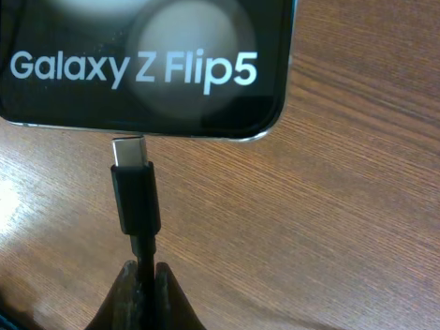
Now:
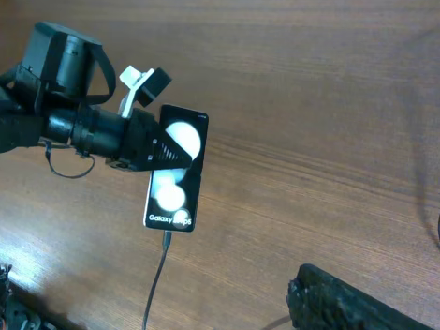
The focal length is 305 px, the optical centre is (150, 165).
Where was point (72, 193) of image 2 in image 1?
[30, 134]
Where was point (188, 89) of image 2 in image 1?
out of view
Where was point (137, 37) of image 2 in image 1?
out of view
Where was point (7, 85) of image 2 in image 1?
moved
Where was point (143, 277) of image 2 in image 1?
hidden
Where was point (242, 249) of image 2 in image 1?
[305, 263]
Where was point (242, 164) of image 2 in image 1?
[325, 114]
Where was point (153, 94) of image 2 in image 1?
moved
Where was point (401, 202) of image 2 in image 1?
out of view
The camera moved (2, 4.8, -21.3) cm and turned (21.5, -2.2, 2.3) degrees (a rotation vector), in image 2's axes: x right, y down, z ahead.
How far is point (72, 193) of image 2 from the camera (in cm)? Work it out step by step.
In image 1: (30, 134)
Lens distortion: small
Corrected for the turn = (30, 134) rotated by (-21.5, 2.2, -2.3) degrees = (41, 255)
Shift in y = 255 - 193 = 62 px
Pixels from centre = 255 - 165 = 90 px
Depth = (focal length · move down - pixels from centre · move ahead) / shift = (305 · 4.8 - 90 · (-21.3)) / 62 = (1464 - (-1917)) / 62 = 3381 / 62 = 54.5 cm
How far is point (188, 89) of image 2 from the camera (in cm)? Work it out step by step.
In image 1: out of view, so can't triangulate
Depth by eye ≈ 55.1 cm
